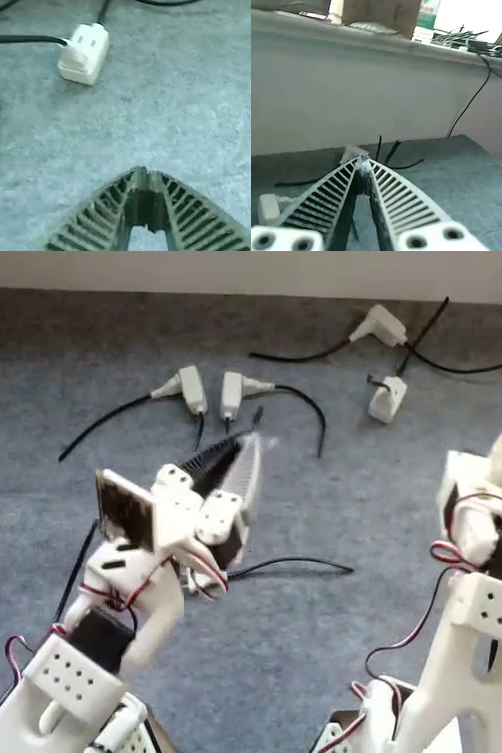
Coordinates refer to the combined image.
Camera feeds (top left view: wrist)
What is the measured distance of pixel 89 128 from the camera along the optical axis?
31.5cm

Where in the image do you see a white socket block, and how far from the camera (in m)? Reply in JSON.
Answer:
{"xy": [86, 52], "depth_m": 0.315}

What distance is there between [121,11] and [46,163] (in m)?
0.169

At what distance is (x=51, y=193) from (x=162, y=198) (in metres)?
0.197

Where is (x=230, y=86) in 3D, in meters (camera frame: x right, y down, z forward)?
(0.096, -0.036, 0.329)

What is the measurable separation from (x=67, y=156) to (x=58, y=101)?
52 millimetres

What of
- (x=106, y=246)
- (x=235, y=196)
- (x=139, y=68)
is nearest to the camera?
(x=106, y=246)

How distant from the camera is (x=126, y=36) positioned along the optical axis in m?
0.357

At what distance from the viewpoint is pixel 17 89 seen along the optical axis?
1.093ft

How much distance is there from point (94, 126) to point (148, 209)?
205 mm

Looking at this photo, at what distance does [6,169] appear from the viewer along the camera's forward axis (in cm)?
30.2

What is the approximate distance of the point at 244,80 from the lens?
33.1 centimetres

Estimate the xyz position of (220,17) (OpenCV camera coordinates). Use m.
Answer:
(0.096, -0.111, 0.363)

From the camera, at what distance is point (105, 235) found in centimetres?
9.6

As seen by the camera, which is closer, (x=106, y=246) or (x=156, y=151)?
(x=106, y=246)

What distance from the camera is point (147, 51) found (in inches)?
13.69

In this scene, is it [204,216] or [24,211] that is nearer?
[204,216]

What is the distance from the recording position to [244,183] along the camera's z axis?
0.955 feet
